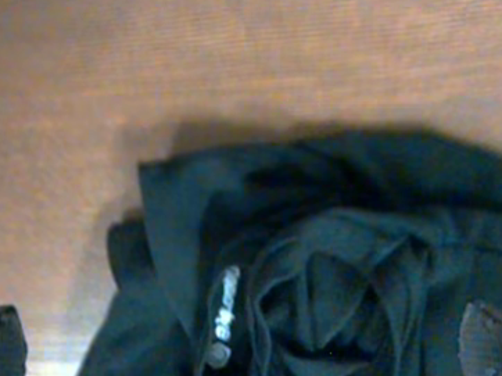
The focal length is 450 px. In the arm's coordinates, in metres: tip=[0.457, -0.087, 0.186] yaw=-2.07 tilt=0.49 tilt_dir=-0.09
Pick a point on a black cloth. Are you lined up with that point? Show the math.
Black cloth: at (372, 228)
Where the gripper would land: (302, 230)
Error right in the picture: about 0.037 m
Error up in the picture: about 0.002 m
Picture right, in the arm's axes = (cos(yaw), sin(yaw)) = (cos(-2.07), sin(-2.07)) = (-0.479, -0.878)
Picture up, in the arm's axes = (-sin(yaw), cos(yaw)) = (0.878, -0.479)
Move = error right * picture right + error up * picture up = 0.037 * (-0.479, -0.878) + 0.002 * (0.878, -0.479) = (-0.016, -0.033) m
Target = tip + move = (0.457, -0.087) + (-0.016, -0.033) = (0.441, -0.120) m
Distance to move = sqrt((-0.016)^2 + (-0.033)^2) = 0.037 m
Lined up (within 0.02 m)? 0.037 >= 0.02, so no
